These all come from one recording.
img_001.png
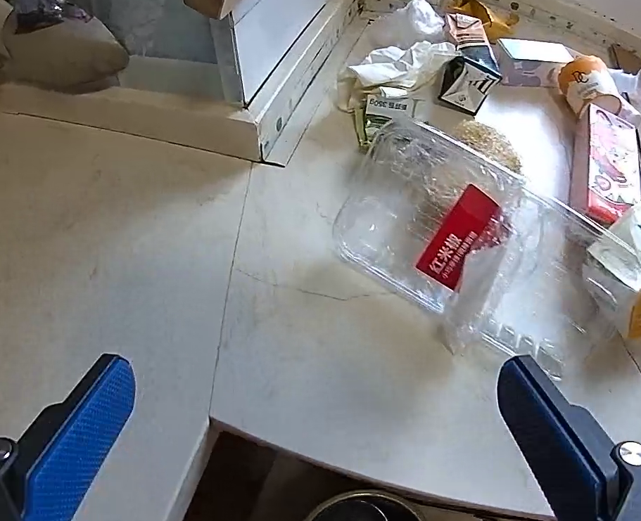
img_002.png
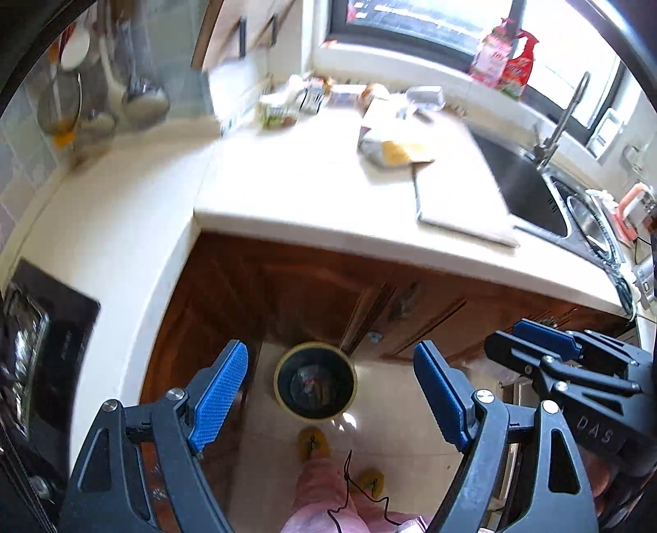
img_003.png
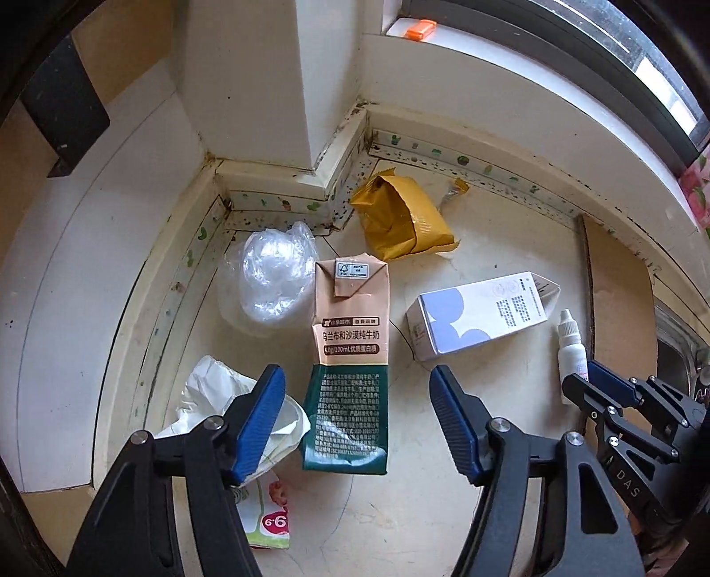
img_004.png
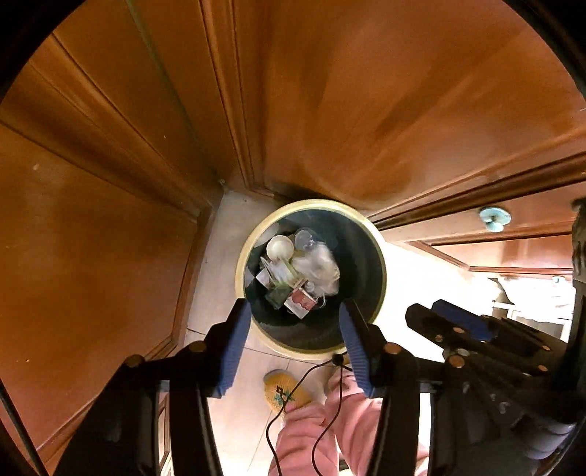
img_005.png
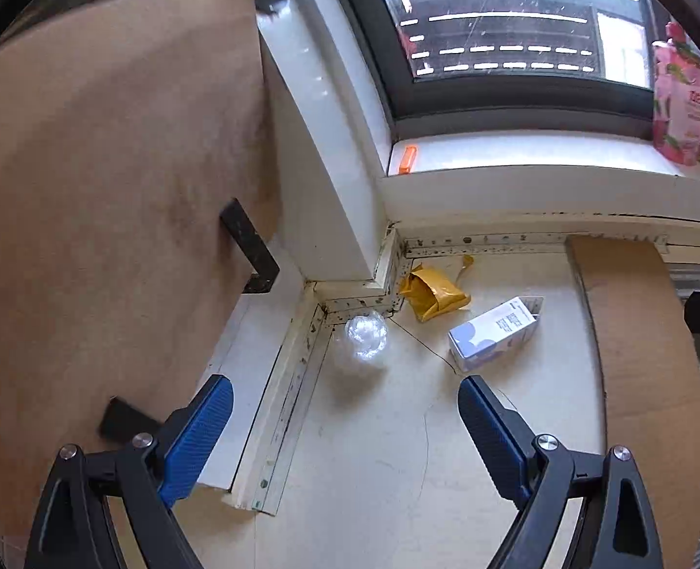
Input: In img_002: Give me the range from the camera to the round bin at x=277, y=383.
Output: About 68.6 cm from the camera.
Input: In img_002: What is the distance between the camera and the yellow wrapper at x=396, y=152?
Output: Its depth is about 31.8 cm.
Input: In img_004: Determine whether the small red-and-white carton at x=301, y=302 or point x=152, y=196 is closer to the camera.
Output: Point x=152, y=196 is closest.
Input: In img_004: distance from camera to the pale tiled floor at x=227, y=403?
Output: The pale tiled floor at x=227, y=403 sits about 50.6 cm away.
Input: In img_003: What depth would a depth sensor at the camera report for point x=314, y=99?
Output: Estimated at 12.6 cm.
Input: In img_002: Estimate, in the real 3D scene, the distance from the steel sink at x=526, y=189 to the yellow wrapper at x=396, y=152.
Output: Somewhere around 54.9 cm.
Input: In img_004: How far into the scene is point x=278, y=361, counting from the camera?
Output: It's roughly 53.0 cm from the lens.
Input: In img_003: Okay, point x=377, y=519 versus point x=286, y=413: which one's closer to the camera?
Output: Looks like point x=286, y=413.
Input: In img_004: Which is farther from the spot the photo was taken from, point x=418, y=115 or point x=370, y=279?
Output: Point x=370, y=279 is the more distant one.
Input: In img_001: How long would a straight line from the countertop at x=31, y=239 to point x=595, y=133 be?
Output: Estimated: 47.1 cm.
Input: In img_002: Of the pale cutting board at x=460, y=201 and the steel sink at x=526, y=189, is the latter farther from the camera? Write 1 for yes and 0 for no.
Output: 1
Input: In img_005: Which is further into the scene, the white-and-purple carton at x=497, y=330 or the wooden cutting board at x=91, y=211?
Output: The white-and-purple carton, I'd say.
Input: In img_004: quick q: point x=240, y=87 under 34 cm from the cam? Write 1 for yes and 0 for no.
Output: 1
